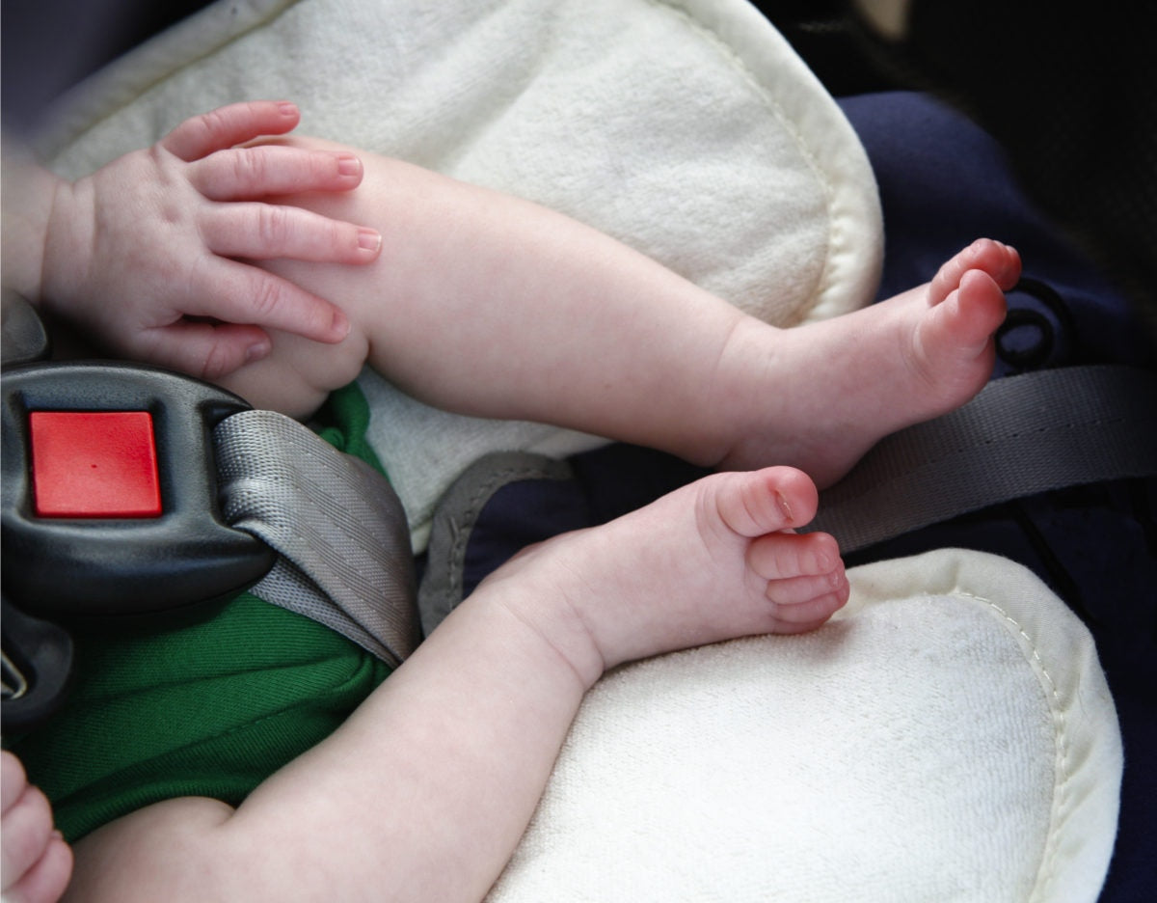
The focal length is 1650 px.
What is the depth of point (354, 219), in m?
0.411
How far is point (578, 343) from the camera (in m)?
0.416
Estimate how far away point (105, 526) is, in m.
0.354
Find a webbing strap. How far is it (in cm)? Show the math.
Pixel: (322, 529)
Opposite edges: (233, 416), (412, 649)
Apparent size = sqrt((412 - 233)^2 + (649 - 416)^2) = 294 px
Physical size ≈ 7.0 cm
Depth = focal length * physical size / apparent size = 1650 * 7.0 / 294 = 39.3 cm
